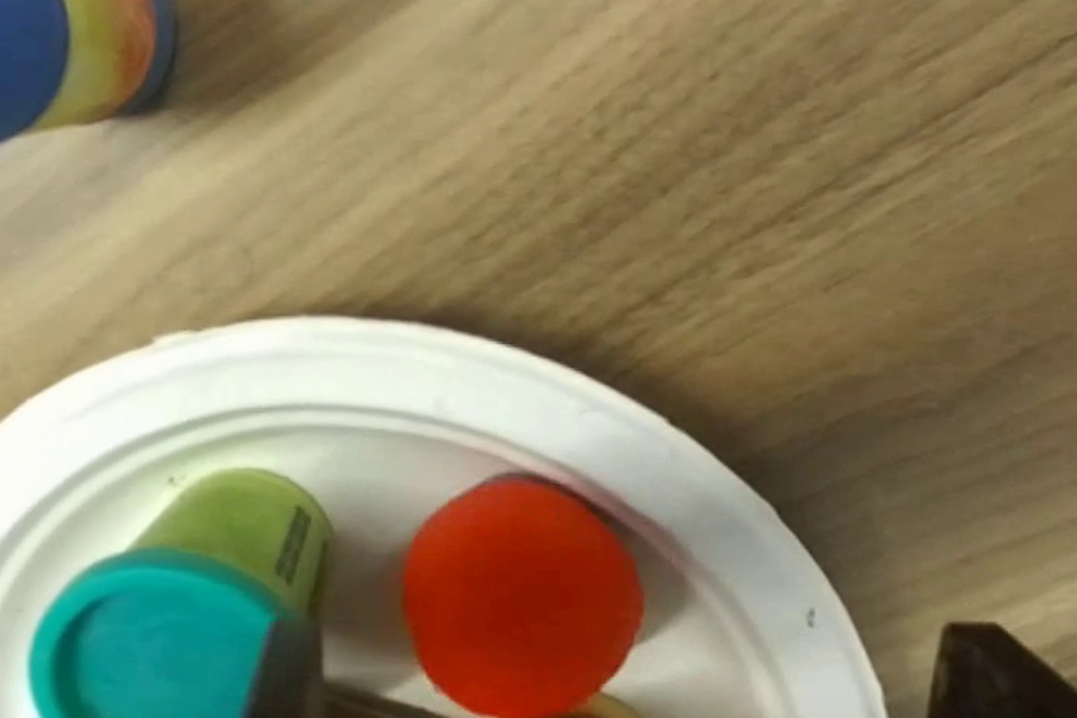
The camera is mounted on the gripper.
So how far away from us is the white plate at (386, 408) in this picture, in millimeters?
I'd say 207 millimeters.

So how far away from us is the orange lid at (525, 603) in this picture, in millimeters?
I'd say 202 millimeters.

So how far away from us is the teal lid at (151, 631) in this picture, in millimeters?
I'd say 193 millimeters.

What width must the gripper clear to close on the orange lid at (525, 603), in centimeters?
The orange lid at (525, 603): about 4.3 centimeters.

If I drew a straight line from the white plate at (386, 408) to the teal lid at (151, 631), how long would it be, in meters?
Best guess: 0.057 meters.

